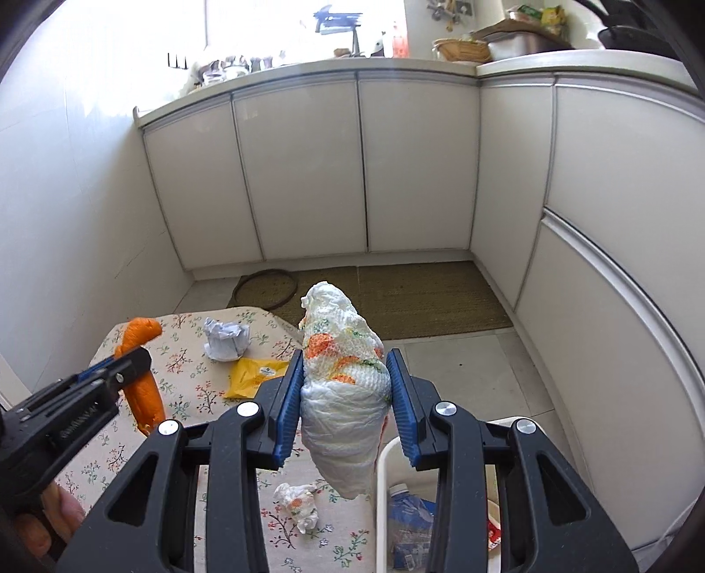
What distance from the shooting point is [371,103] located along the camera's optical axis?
0.681 meters

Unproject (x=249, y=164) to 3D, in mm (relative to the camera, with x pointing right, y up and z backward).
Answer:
(-324, 422, -790)

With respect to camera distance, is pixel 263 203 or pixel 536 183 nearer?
pixel 536 183

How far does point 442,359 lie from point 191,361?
60.2 centimetres

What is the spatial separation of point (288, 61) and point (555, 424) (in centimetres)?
177.9

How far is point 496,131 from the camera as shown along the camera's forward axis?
612mm

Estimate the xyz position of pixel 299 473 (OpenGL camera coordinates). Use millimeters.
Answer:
(-55, -210, -259)

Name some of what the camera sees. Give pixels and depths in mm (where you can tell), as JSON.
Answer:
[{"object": "crumpled printed paper napkin", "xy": [344, 388], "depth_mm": 93}, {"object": "counter", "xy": [441, 68], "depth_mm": 582}, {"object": "yellow wrapper", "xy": [254, 375], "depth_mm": 364}, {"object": "crumpled white paper ball", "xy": [225, 340], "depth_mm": 394}, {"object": "crushed plastic bottle", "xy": [408, 511], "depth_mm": 343}, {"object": "red wrapper", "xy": [495, 536]}]

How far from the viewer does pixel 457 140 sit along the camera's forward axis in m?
0.739

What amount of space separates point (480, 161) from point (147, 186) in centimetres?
120.8

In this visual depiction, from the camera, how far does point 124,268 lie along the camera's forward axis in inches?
26.73

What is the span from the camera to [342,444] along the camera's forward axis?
0.088 meters

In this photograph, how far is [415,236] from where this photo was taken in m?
0.960

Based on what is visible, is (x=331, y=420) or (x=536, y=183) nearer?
(x=331, y=420)

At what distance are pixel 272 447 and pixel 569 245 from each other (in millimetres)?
604

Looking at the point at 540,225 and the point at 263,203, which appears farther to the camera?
the point at 263,203

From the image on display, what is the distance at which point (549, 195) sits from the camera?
1.487 feet

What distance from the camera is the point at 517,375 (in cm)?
60.6
